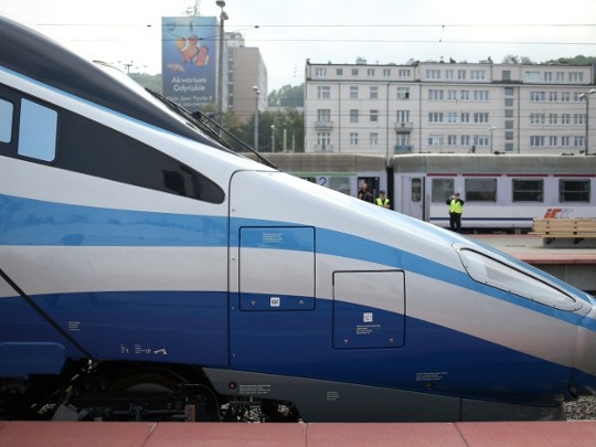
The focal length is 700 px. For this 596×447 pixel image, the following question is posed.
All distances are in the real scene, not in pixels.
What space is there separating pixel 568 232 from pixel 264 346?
20.5 metres

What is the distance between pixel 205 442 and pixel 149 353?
0.74 m

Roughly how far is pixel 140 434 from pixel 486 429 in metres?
2.13

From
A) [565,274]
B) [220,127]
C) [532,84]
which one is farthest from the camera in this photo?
[532,84]

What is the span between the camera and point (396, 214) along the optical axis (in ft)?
17.2

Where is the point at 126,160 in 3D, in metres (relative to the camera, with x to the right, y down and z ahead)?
(-1.14, -0.42, 4.64)

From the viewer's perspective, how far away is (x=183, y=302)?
451cm

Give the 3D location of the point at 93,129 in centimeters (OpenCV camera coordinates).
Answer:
(-136, -63, 466)

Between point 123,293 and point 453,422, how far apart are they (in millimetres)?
2392

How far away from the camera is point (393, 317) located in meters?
4.61

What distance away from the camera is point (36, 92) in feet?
15.2

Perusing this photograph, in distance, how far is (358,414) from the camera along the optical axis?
4.76 metres

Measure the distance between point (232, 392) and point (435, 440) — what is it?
1359 millimetres

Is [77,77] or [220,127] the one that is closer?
[77,77]

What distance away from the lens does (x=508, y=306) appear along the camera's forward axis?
4755mm

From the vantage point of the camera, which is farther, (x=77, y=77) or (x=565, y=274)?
(x=565, y=274)

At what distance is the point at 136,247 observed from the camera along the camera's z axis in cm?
450

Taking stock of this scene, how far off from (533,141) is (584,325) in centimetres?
7836

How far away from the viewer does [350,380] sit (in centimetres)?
467

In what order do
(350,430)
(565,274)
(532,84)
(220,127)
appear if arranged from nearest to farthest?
(350,430) → (220,127) → (565,274) → (532,84)

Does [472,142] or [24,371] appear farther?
[472,142]

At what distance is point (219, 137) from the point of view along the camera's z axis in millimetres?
5385

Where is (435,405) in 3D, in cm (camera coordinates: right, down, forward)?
(96, 127, 483)
